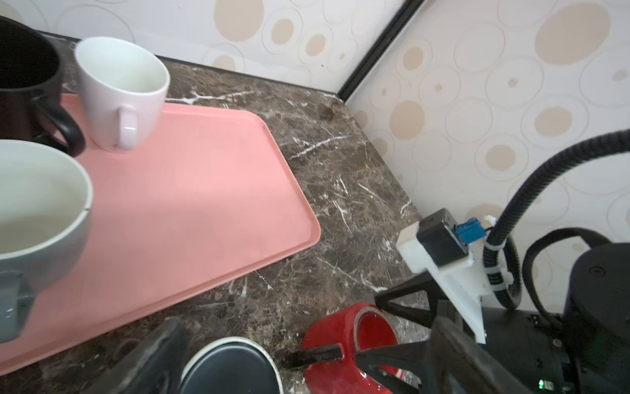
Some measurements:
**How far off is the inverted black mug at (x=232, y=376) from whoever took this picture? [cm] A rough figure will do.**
18

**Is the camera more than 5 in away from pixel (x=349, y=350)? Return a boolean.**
true

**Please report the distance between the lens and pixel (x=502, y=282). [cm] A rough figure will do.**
19

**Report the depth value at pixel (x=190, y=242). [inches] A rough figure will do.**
12

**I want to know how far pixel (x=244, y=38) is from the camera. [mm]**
545

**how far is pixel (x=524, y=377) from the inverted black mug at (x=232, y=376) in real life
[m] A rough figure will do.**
0.21

